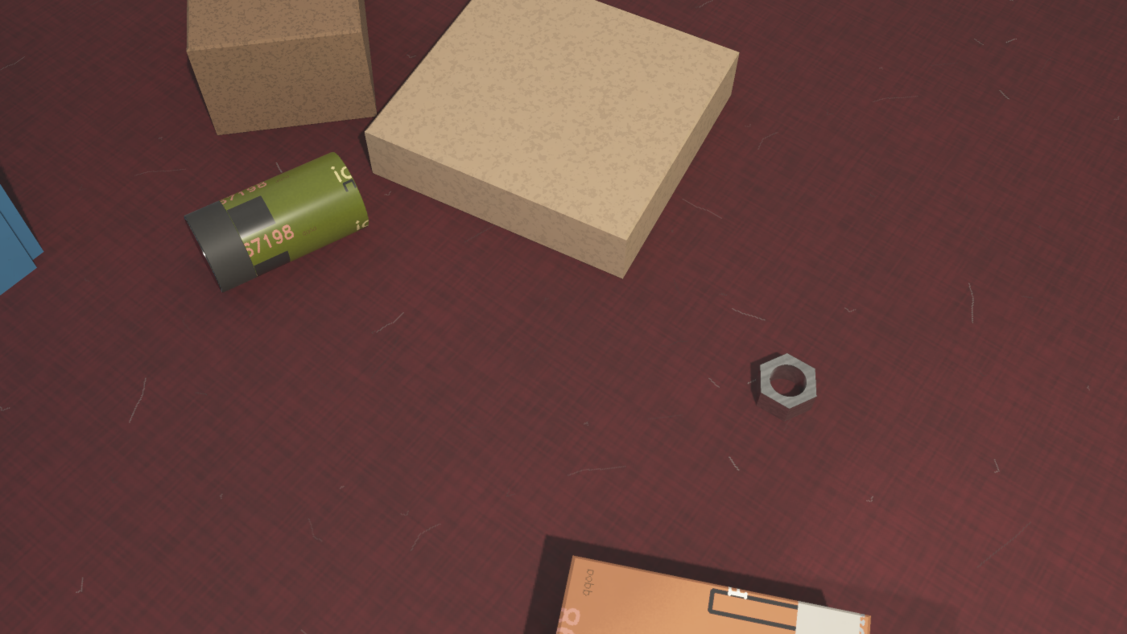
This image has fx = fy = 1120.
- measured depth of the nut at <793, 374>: 33.4 cm
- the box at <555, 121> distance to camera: 36.2 cm
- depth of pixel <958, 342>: 34.5 cm
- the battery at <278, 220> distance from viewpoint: 33.8 cm
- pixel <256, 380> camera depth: 33.5 cm
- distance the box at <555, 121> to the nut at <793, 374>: 11.1 cm
